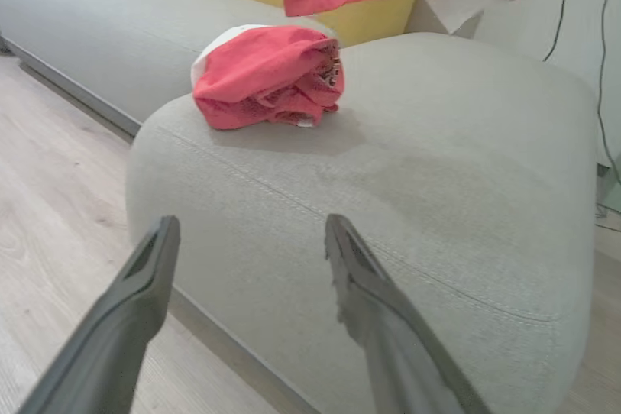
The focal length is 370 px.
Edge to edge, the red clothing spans 10.9 centimetres.
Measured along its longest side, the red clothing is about 17.8 centimetres.
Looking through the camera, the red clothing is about 38.8 centimetres away.
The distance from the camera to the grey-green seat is 40.7 centimetres.
